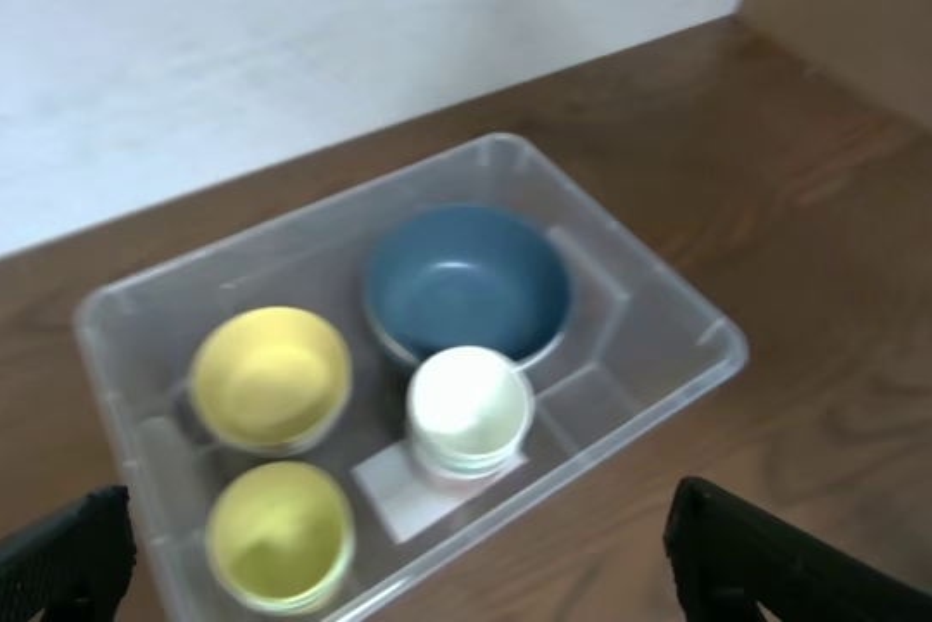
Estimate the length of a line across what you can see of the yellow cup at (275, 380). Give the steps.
Actual span ≈ 12.2 cm
Edge pixels: (197, 354), (343, 403)
Span in pixels = √((343 - 197)² + (403 - 354)²) = 154 px
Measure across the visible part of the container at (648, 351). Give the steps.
Actual span ≈ 27.7 cm
Edge pixels: (342, 192), (480, 540)
Span in pixels = √((480 - 342)² + (540 - 192)²) = 374 px
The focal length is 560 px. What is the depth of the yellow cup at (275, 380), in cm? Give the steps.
Depth = focal length × actual span / span in pixels = 560 × 12.2 / 154 = 44.4 cm
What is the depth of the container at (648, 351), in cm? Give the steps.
Depth = focal length × actual span / span in pixels = 560 × 27.7 / 374 = 41.5 cm
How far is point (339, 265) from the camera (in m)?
0.497
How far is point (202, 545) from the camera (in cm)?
36.7
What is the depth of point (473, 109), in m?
0.747
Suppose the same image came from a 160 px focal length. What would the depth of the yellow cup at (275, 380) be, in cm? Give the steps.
Depth = focal length × actual span / span in pixels = 160 × 12.2 / 154 = 12.7 cm
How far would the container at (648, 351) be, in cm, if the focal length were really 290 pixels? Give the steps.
Depth = focal length × actual span / span in pixels = 290 × 27.7 / 374 = 21.5 cm
